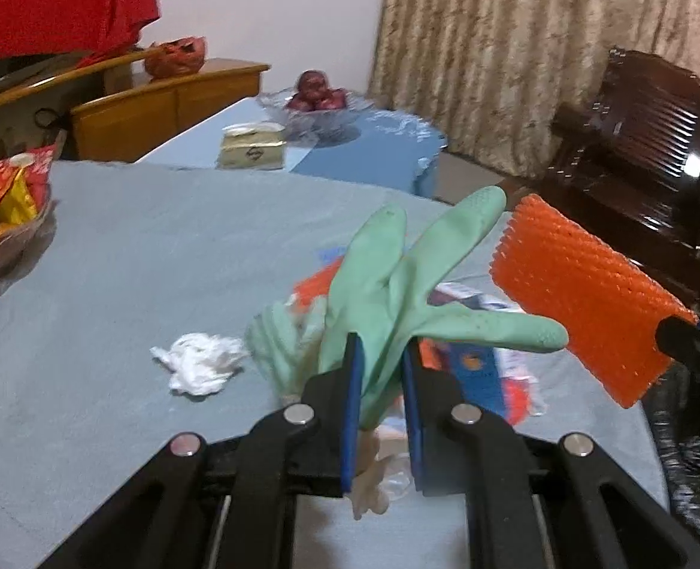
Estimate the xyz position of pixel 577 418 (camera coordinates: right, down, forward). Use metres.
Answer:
(0.206, 0.129, 0.279)

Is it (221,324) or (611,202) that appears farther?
(611,202)

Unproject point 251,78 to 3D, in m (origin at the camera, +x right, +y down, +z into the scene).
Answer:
(-0.416, -0.818, 1.289)

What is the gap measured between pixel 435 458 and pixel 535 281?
160mm

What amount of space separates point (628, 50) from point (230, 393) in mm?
2136

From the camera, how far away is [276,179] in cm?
58.5

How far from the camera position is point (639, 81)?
3.771ft

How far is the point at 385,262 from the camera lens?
0.150 meters

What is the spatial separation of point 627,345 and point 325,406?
0.501 ft

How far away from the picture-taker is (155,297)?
14.77 inches

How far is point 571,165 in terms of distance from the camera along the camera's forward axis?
1.137 metres

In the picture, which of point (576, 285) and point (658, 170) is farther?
point (658, 170)

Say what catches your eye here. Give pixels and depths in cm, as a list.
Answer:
- grey-blue tablecloth (110, 283): 38.3 cm
- crumpled white tissue (197, 363): 28.5 cm
- green rubber glove (415, 283): 13.7 cm

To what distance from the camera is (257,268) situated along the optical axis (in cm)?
42.7

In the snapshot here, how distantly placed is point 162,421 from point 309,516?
143 millimetres

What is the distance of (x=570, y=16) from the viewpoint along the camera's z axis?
4.403ft

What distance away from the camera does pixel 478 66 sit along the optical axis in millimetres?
1852
